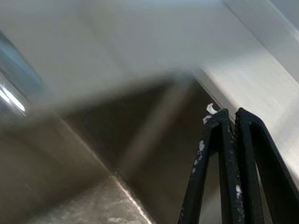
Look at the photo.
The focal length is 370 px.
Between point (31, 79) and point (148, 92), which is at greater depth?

point (148, 92)

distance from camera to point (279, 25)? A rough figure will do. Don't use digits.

twenty inches

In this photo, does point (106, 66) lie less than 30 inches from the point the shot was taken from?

yep

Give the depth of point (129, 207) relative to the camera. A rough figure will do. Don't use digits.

twenty-one inches

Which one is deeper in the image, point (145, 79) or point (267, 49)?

point (267, 49)

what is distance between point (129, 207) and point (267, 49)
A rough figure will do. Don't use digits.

twelve inches

